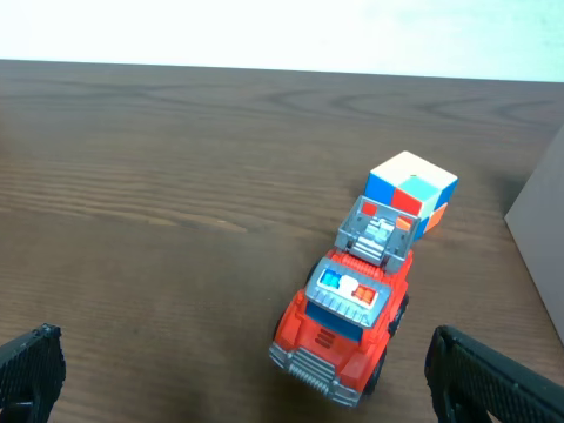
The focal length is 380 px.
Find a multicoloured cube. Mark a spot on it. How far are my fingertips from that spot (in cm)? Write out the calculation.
Where the fingertips would meet: pixel (235, 347), depth ≈ 9.5 cm
Multicoloured cube: pixel (409, 183), depth ≈ 29.4 cm
Forward = object depth - fingertip depth = 29.4 - 9.5 = 19.9 cm
Right of the fingertips ≈ 13.3 cm
Down from the fingertips ≈ -5.6 cm
Distance = √(forward² + right² + down²) = √(19.9² + 13.3² + (-5.6)²) = 24.6 cm
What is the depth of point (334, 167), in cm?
39.6
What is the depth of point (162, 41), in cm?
58.3
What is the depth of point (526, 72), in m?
0.542
